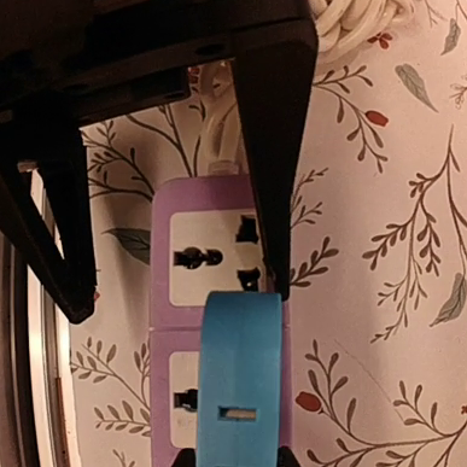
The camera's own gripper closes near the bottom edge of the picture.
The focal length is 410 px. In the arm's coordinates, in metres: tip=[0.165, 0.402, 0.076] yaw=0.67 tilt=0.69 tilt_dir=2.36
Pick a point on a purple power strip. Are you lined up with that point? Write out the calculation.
Purple power strip: at (174, 338)
Going straight down, the gripper lands at: (233, 464)
Error right in the image ≈ -0.024 m
Error up in the image ≈ 0.034 m
Image right, in the arm's axes = (cos(yaw), sin(yaw)) = (cos(0.67), sin(0.67)) = (0.784, 0.621)
Image up, in the arm's axes = (-sin(yaw), cos(yaw)) = (-0.621, 0.784)
Move = error right · image right + error up · image up = -0.024 · (0.784, 0.621) + 0.034 · (-0.621, 0.784) = (-0.040, 0.012) m
New position = tip + move = (0.165, 0.402) + (-0.040, 0.012) = (0.125, 0.414) m
Length of the move = √((-0.040)² + 0.012²) = 0.042 m
Lined up (within 0.02 m)? 0.042 ≥ 0.02, so no
